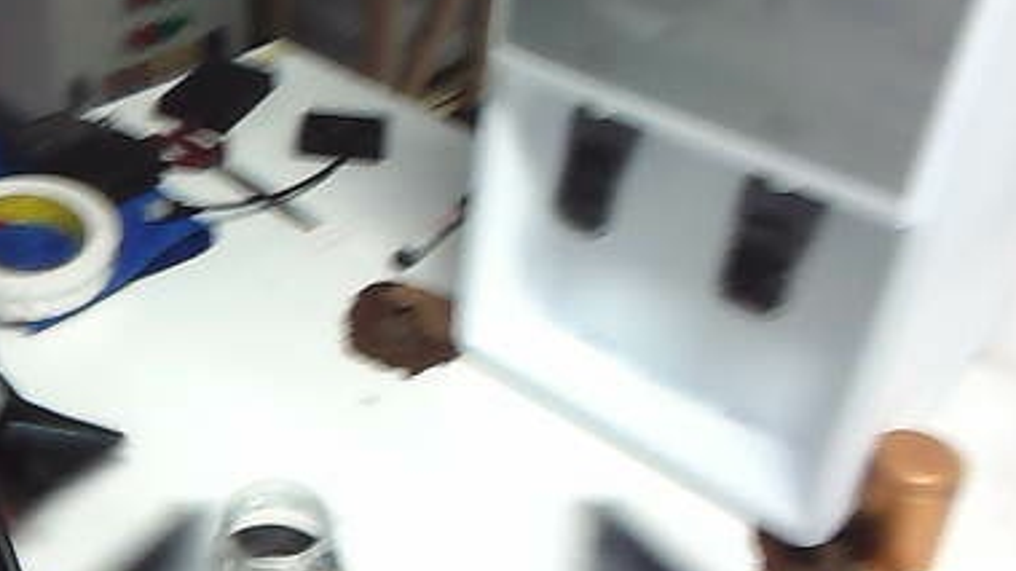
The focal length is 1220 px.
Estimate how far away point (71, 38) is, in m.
2.14
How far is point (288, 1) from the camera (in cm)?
264.0
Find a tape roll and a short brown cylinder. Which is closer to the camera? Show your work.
Tape roll: pixel (65, 207), depth ≈ 82.6 cm
Short brown cylinder: pixel (915, 467), depth ≈ 63.0 cm
Depths: 63.0 < 82.6
Closer to the camera: short brown cylinder
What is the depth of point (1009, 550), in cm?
67.2
